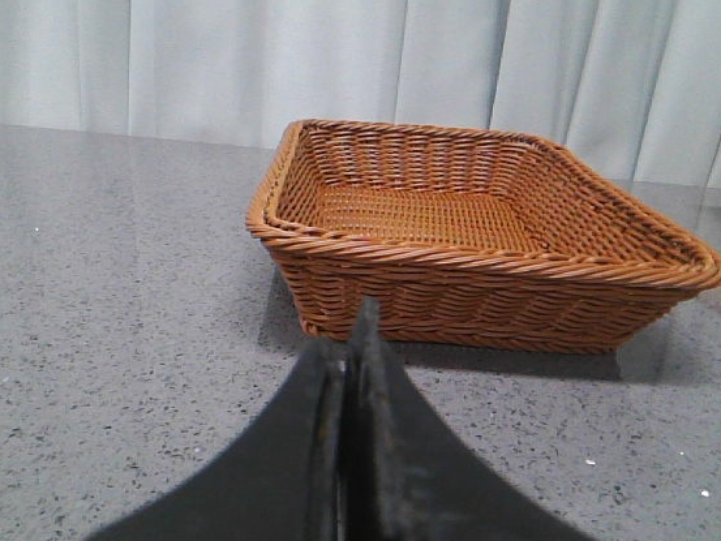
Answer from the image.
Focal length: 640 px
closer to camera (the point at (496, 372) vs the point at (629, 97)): The point at (496, 372)
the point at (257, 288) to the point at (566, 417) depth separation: 10 cm
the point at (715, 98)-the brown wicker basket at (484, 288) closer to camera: The brown wicker basket at (484, 288)
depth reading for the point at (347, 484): 9 cm
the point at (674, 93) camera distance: 76 cm
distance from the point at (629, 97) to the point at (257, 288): 58 cm
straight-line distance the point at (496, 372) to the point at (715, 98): 61 cm
